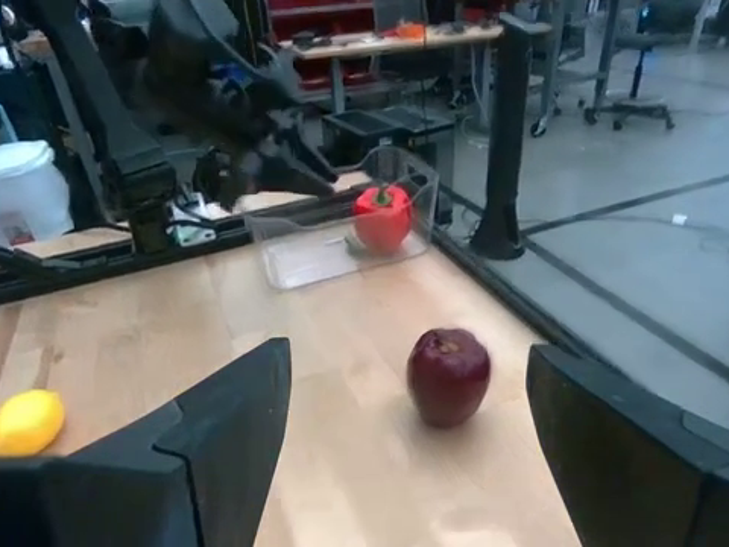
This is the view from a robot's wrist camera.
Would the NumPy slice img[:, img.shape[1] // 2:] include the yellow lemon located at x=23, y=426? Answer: No.
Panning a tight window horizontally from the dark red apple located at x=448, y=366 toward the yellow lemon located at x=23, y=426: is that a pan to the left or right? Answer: Left.
